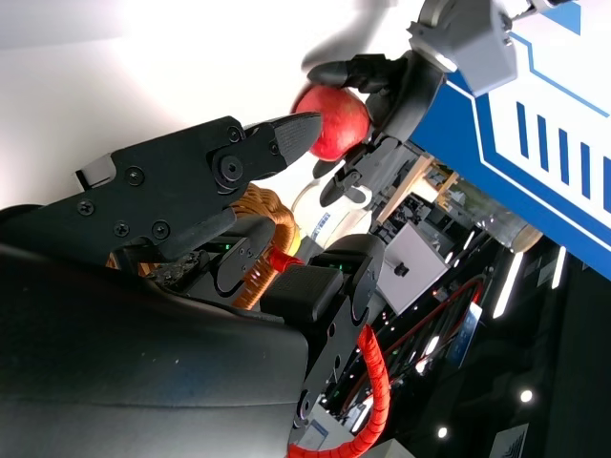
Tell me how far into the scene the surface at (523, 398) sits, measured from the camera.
approximately 2.80 metres

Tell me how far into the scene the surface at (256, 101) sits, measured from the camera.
approximately 0.33 metres

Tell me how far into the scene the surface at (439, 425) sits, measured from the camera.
approximately 3.37 metres

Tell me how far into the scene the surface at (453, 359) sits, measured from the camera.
approximately 3.96 metres

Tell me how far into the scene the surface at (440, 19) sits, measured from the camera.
approximately 0.32 metres

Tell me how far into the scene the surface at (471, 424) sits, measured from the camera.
approximately 3.05 metres

